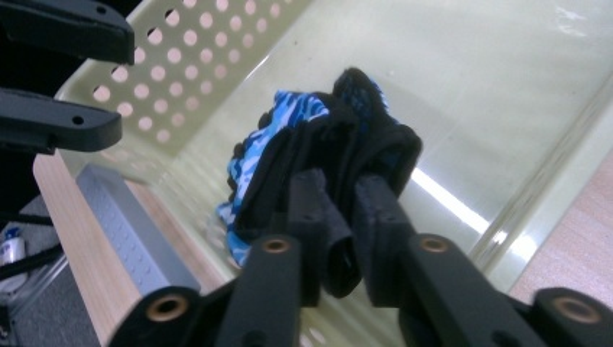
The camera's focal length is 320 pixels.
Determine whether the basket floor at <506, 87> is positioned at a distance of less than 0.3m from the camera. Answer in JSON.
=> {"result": true}
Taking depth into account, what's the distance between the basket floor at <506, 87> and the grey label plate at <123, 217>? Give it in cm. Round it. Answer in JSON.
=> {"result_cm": 19}
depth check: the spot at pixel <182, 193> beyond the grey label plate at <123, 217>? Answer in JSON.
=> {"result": true}
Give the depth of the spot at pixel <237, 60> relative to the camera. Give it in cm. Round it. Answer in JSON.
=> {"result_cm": 23}
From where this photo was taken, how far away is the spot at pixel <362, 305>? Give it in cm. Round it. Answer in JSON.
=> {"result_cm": 15}
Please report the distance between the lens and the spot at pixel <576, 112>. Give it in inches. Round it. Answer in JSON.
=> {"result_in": 6}
